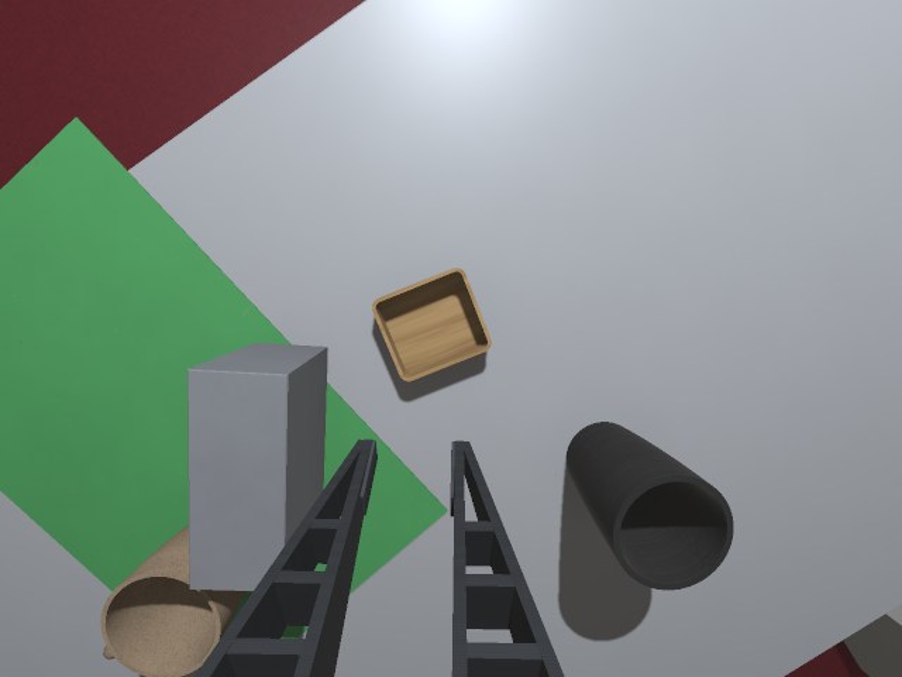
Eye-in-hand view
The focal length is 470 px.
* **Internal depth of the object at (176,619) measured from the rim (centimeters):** 9
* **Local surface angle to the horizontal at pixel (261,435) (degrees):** 0
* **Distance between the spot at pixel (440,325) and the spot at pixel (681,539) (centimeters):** 23
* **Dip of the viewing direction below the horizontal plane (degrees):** 82
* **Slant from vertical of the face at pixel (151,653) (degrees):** 1
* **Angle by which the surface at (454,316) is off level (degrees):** 0
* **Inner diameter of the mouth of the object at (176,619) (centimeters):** 7
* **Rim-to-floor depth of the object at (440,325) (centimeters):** 2
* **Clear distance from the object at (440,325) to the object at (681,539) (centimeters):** 11
